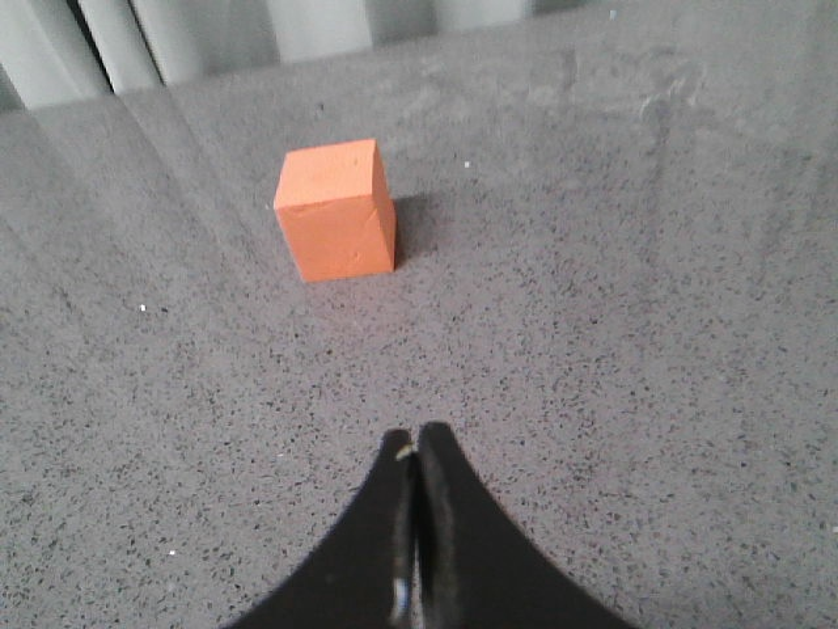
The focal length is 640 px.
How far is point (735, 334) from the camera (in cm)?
31.3
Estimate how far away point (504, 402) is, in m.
0.31
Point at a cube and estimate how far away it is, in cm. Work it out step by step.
Position in the image: (333, 203)
Edge pixels: (325, 145), (344, 277)
Apparent size = √((344 - 325)² + (277 - 145)²) = 133 px
Real size ≈ 8.0 cm
Distance from the camera = focal length × real size / apparent size = 640 × 8.0 / 133 = 38.5 cm
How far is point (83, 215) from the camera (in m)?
0.52
